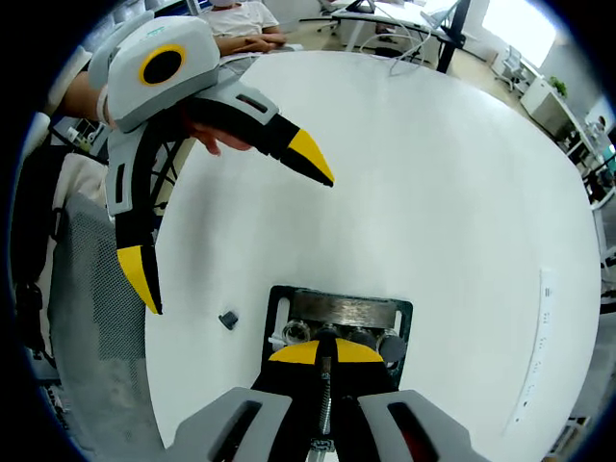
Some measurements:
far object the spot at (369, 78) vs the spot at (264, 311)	spot at (369, 78)
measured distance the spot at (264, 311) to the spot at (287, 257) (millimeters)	59
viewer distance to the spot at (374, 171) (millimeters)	220
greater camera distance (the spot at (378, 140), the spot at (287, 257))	spot at (378, 140)
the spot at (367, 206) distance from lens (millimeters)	209
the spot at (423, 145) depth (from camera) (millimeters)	229
